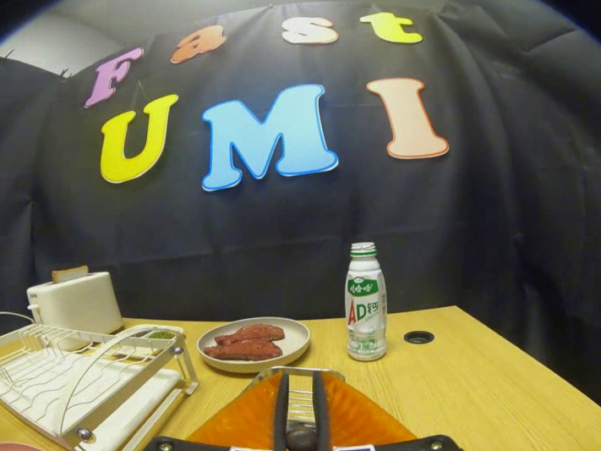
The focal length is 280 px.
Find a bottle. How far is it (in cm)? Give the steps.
Location: (365, 303)
Edge pixels: (344, 301), (386, 301)
Span in pixels = 386 − 344 = 42 px
True span ≈ 5.9 cm
Distance from the camera = focal length × true span / span in pixels = 280 × 5.9 / 42 = 39.3 cm
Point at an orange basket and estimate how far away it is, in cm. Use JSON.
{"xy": [364, 421], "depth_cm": 8.9}
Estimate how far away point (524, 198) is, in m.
0.53
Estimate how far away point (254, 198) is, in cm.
62.6
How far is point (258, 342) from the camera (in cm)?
45.4
